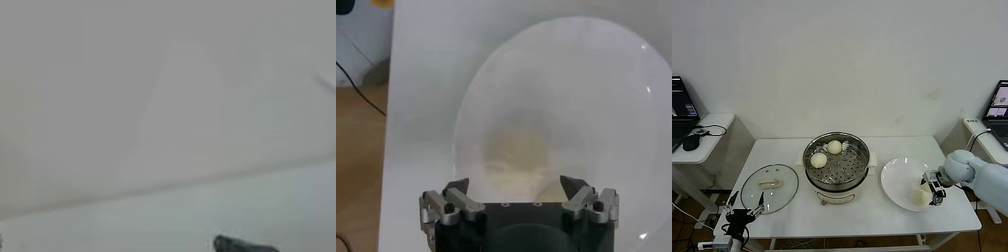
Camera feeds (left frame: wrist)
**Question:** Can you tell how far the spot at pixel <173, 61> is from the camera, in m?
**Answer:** 0.675 m

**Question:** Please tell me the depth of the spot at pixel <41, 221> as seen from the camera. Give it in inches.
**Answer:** 26.0 in

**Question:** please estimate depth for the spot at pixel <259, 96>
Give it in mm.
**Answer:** 692 mm

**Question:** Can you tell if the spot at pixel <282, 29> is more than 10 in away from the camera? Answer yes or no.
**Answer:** yes

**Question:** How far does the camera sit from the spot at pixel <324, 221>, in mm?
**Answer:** 578 mm

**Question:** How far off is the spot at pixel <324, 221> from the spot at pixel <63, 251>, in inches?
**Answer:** 10.6 in

